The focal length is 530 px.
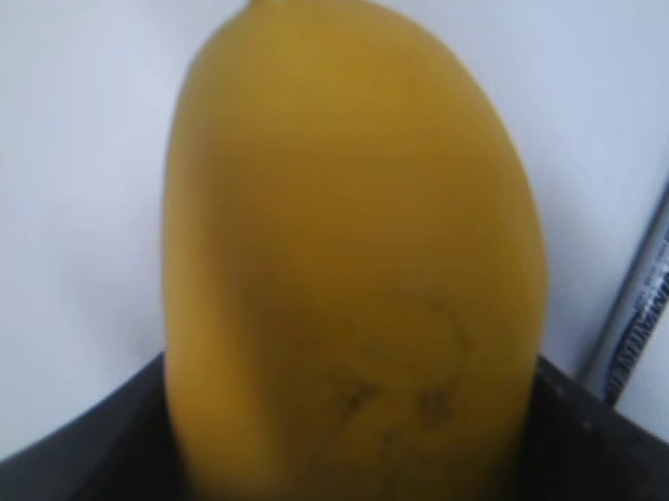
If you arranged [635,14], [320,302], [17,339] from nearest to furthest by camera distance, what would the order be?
1. [320,302]
2. [635,14]
3. [17,339]

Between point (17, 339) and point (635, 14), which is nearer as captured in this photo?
point (635, 14)

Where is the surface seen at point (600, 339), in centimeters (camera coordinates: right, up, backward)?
(7.1, -2.4, -14.4)

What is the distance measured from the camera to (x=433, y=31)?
0.13m

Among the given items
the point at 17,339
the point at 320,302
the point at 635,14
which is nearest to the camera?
the point at 320,302

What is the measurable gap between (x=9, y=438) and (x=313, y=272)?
12.7cm

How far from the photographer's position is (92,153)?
0.14m

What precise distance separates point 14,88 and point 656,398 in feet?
0.61

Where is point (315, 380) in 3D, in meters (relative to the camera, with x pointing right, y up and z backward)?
(-0.003, -0.019, -0.078)

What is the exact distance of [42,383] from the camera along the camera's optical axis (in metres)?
0.15

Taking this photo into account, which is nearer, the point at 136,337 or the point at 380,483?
the point at 380,483

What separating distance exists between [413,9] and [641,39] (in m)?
0.06

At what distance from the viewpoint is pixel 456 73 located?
0.403 feet

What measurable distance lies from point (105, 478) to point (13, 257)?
96 millimetres

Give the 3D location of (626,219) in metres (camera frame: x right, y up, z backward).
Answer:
(0.075, 0.008, -0.138)

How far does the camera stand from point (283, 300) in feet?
0.26

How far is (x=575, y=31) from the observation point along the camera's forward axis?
12.9 cm

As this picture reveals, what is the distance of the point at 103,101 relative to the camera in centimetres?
13.4

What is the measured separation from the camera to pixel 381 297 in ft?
0.26

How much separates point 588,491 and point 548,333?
0.245 feet

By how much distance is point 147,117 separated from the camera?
135mm

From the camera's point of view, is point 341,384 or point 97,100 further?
point 97,100

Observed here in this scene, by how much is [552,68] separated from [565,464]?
93 millimetres
